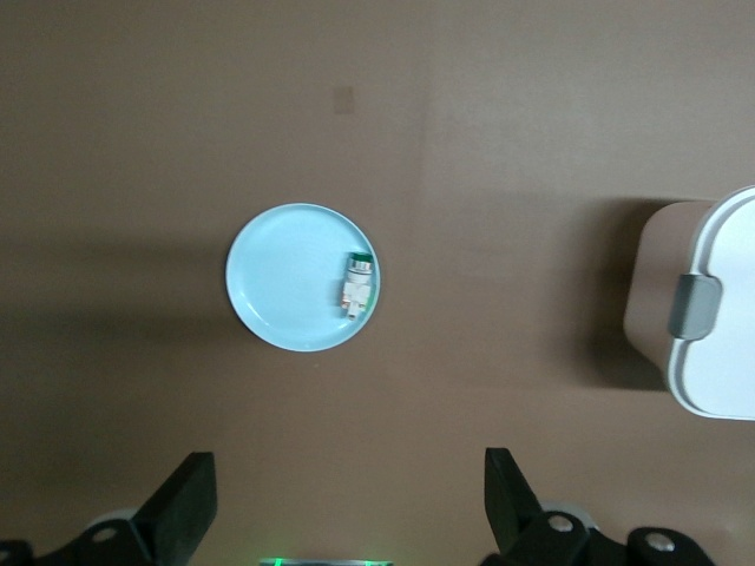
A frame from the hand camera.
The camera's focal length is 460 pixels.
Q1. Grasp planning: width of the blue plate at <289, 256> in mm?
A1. Approx. 186 millimetres

